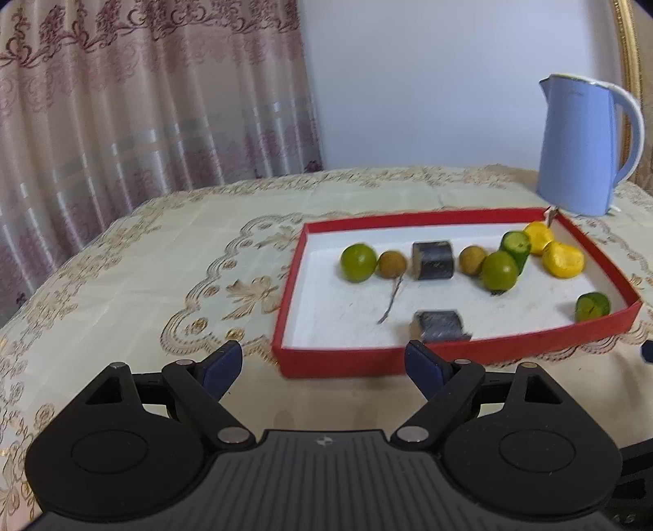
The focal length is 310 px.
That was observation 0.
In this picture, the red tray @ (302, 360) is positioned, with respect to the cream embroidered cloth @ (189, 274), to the right.
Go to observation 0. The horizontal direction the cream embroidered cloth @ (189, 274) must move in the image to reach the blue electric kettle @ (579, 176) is right.
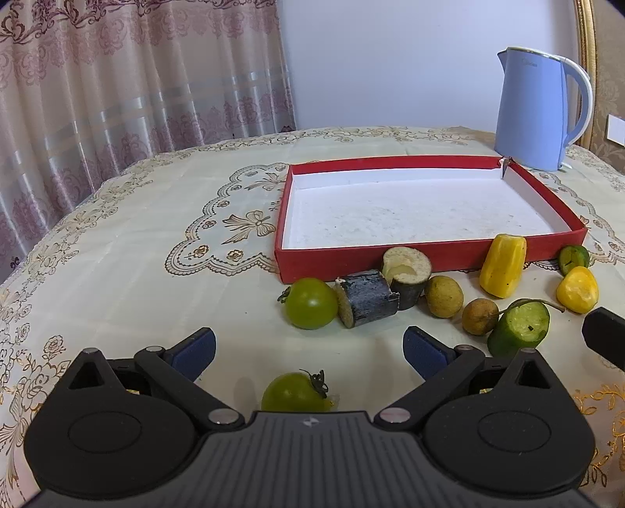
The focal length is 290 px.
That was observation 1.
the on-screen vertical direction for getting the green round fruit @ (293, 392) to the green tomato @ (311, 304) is up
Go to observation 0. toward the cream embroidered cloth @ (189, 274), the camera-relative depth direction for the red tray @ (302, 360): farther
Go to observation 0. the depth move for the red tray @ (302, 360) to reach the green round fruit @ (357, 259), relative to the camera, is farther
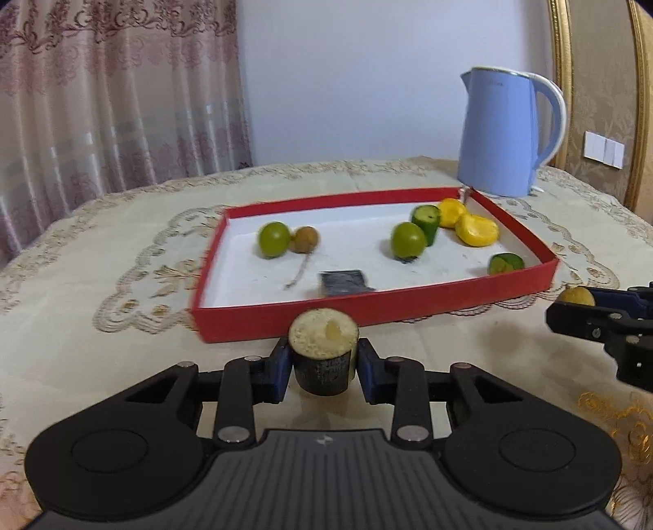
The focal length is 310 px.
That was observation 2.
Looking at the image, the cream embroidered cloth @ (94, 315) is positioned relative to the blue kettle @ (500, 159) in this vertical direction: down.
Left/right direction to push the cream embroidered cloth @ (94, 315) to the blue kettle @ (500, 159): right.
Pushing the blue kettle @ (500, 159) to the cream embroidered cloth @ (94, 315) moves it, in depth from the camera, closer
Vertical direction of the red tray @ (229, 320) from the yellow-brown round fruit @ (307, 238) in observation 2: down
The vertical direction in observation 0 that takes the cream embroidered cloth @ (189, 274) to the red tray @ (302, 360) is down.
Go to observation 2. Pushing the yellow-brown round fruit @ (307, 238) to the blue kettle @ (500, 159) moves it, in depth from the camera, farther
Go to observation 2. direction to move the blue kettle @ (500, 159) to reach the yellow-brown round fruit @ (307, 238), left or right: left
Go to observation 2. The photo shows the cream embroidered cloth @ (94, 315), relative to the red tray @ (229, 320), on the left.
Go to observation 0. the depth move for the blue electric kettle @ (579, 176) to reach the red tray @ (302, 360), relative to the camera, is closer
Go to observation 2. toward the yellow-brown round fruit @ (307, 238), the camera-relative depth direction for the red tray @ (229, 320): farther
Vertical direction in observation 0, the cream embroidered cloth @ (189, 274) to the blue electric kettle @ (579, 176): up.
